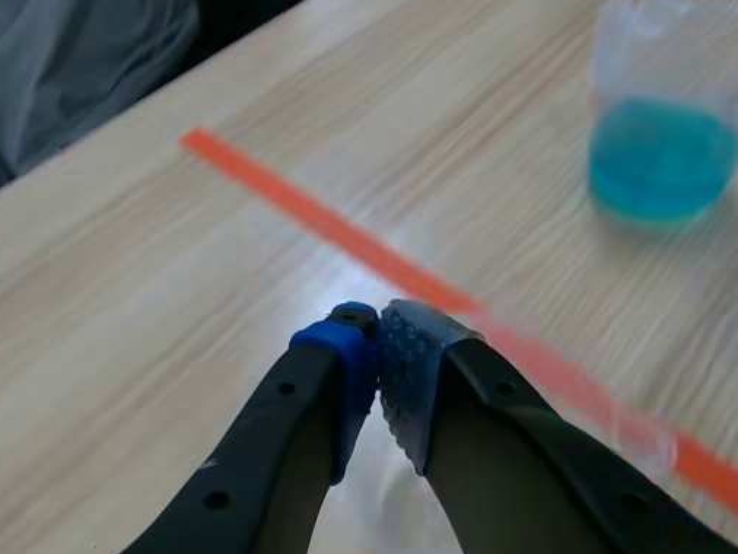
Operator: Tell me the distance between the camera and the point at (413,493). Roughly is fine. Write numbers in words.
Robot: Twenty-five centimetres
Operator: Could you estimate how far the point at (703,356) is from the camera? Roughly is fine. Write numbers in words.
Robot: Twenty-nine centimetres
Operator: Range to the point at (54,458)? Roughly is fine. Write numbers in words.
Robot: Twenty-seven centimetres
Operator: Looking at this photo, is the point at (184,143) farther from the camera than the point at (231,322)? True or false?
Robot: True
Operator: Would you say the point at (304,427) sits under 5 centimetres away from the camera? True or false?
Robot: False
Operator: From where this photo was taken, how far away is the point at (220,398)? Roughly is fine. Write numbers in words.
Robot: Twenty-nine centimetres
